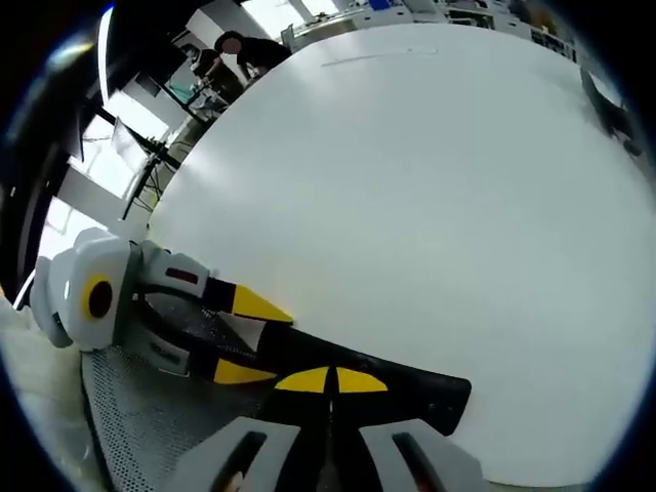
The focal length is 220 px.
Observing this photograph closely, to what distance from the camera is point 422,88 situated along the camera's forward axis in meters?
0.205

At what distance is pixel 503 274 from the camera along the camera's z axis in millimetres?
112

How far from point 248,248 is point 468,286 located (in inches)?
8.40

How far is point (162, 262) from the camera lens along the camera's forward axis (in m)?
0.124

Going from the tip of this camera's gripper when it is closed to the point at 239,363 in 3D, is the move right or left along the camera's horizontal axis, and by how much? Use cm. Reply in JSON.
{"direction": "left", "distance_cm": 7.8}

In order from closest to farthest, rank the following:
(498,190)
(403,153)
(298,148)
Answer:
(498,190)
(403,153)
(298,148)

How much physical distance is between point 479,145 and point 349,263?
0.174 meters

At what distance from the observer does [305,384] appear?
0.083 m

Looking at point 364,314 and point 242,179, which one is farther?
point 242,179

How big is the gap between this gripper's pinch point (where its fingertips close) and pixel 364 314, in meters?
0.032

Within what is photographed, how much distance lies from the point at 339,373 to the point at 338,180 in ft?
0.571

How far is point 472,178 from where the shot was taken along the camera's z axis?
0.143 meters

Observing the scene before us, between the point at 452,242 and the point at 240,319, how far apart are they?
199mm

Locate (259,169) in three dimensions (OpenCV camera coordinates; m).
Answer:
(-0.100, -0.136, 0.281)

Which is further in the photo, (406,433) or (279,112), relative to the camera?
(279,112)

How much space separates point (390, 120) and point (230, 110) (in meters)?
0.705

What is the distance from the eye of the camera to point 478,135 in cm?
15.0

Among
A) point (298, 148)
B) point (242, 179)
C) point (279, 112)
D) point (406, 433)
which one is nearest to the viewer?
point (406, 433)

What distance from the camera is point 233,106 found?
1.967 feet

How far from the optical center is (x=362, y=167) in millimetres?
197

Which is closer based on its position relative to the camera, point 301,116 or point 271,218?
point 271,218

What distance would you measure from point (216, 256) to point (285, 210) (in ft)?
0.373

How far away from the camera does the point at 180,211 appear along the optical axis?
0.389 meters

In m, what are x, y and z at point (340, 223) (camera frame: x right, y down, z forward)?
(0.011, -0.034, 0.185)

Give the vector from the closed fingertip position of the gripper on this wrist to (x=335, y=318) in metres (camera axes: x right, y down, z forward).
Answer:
(-0.006, -0.015, 0.030)

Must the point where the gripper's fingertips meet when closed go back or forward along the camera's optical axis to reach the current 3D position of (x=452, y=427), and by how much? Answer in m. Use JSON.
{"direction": "back", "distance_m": 0.045}

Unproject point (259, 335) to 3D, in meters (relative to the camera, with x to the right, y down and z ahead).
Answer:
(-0.062, 0.065, 0.182)
